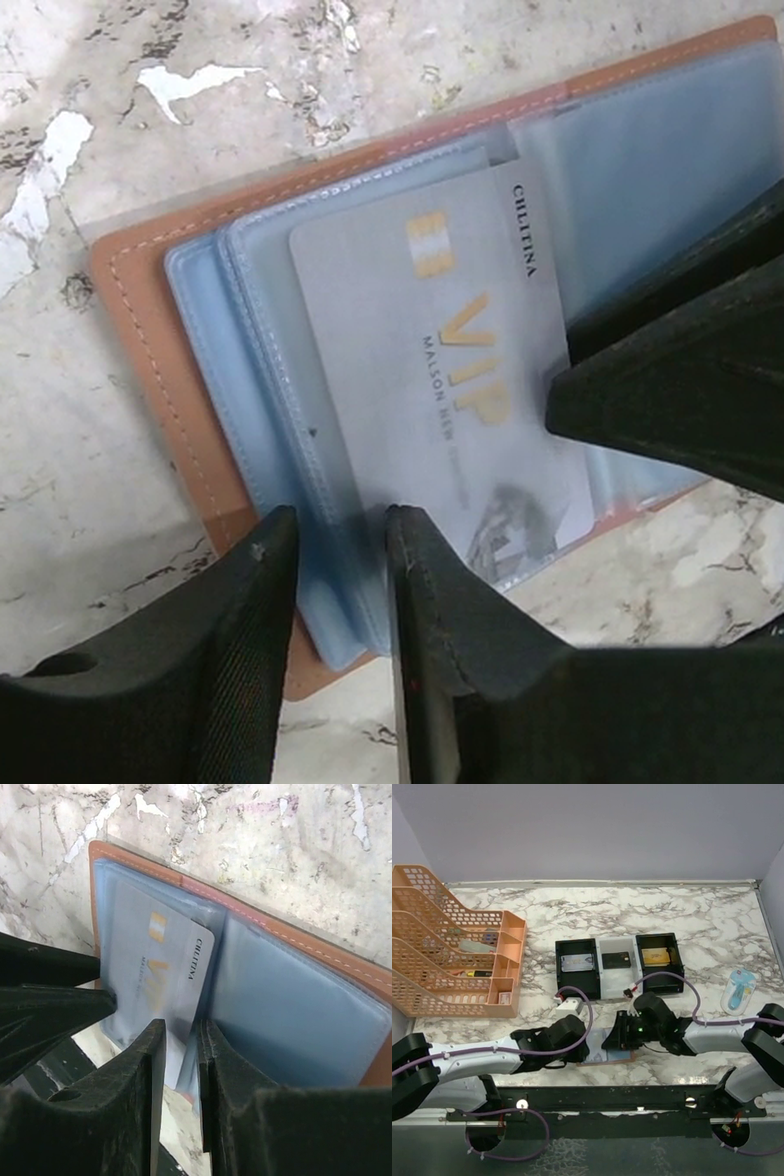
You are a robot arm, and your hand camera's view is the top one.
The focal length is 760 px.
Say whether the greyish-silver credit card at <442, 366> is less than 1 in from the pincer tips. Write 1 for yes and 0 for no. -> 0
